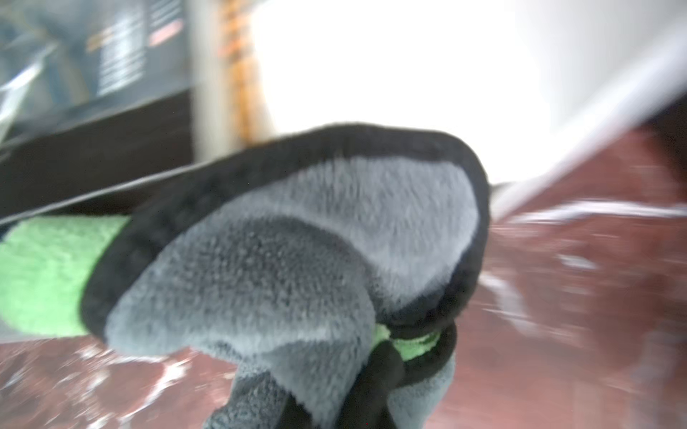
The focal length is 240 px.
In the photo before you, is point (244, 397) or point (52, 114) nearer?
point (244, 397)

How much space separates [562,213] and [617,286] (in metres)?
0.055

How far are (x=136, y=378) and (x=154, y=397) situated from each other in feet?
0.083

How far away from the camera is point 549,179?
0.194 m

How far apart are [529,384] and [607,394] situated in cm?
4.3

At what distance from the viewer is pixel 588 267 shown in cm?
17.1

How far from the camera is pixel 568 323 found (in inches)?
6.45

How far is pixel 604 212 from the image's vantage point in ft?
0.590

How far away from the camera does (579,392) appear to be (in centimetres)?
15.2

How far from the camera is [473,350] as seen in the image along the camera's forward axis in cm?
16.9

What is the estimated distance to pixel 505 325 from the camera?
0.170 metres

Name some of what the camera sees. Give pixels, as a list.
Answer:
- cloth [297, 261]

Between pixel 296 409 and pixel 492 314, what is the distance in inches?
6.73

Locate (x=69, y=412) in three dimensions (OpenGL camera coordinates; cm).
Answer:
(-22.9, -16.0, -20.6)

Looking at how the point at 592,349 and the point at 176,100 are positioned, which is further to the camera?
the point at 592,349

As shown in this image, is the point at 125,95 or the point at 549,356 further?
the point at 549,356

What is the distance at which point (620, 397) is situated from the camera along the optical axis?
0.148 m

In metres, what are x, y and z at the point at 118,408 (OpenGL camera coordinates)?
(-0.182, -0.152, -0.200)
